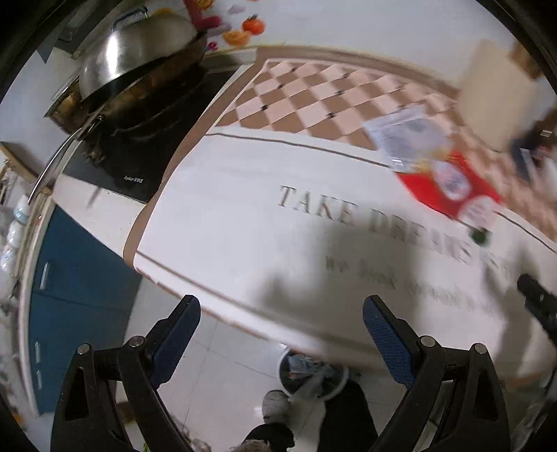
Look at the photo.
Query: Tell me the distance between point (321, 124) and point (224, 230). Measure in inches. Reply in plain English.
Result: distance from point (321, 124) to point (224, 230) is roughly 8.4 inches
Query: Compute the depth of point (194, 179) in camera coordinates. Measure in inches. Reply in plain English.
Result: The depth at point (194, 179) is 11.3 inches.
Query: From the viewpoint of this shot, is point (224, 230) under 5.4 inches away? Return a boolean.
Result: False
Query: Judging from the image, how far is point (125, 99) from point (388, 397)? Measure in inches. Reply in plain English.
Result: Measured in 3D, the distance from point (125, 99) to point (388, 397) is 53.9 inches.
Query: Compute the depth of point (321, 124) in camera coordinates. Measure in inches. Reply in plain English.
Result: In camera coordinates, point (321, 124) has a depth of 11.4 inches.
